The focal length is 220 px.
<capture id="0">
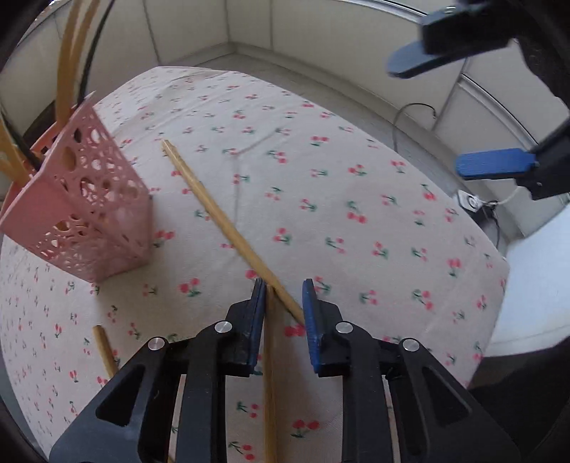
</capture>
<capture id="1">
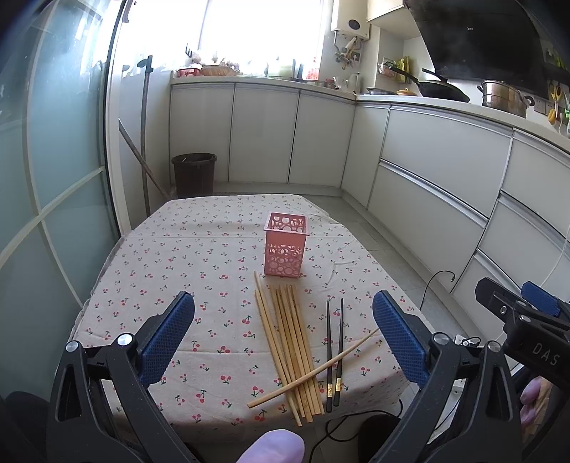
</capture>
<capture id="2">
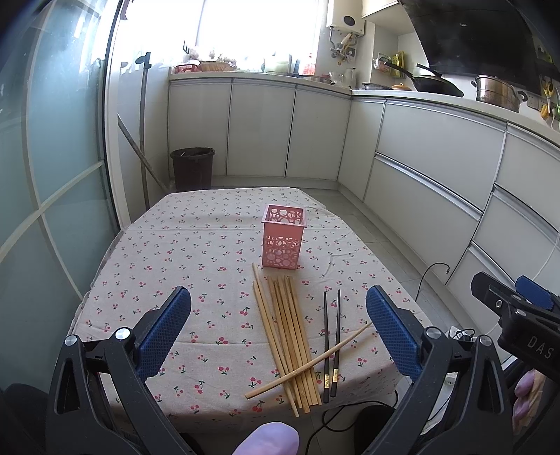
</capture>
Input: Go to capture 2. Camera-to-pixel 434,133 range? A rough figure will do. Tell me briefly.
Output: Pixel 434,133 sits 66 cm from the camera.
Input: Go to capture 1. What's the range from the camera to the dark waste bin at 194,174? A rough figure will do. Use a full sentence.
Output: The distance between the camera and the dark waste bin at 194,174 comes out to 104 cm.
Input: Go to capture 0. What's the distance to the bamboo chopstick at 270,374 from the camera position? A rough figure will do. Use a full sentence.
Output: The distance from the camera to the bamboo chopstick at 270,374 is 10 cm.
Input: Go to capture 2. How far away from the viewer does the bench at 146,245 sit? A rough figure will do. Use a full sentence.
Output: From the lens, the bench at 146,245 is about 42 cm away.
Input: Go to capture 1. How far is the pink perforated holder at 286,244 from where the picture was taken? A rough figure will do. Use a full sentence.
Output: From the lens, the pink perforated holder at 286,244 is about 38 cm away.
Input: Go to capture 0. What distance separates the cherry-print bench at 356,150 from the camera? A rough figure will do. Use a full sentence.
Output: Measured from the camera, the cherry-print bench at 356,150 is 18 cm away.
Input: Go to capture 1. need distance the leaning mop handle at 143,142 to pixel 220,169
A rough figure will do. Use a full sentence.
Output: The leaning mop handle at 143,142 and pixel 220,169 are 72 cm apart.
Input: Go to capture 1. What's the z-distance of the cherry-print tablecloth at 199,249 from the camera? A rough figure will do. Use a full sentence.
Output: Along the camera's viewing axis, the cherry-print tablecloth at 199,249 is 46 cm out.
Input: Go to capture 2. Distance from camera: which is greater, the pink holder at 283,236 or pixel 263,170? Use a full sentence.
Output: As for the pink holder at 283,236 and pixel 263,170, the farther away is pixel 263,170.
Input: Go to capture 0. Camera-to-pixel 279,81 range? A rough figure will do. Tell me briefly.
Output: The scene depth at pixel 279,81 is 72 cm.
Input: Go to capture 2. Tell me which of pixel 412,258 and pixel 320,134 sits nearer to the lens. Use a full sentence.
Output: Looking at pixel 412,258 and pixel 320,134, the camera sits closer to pixel 412,258.
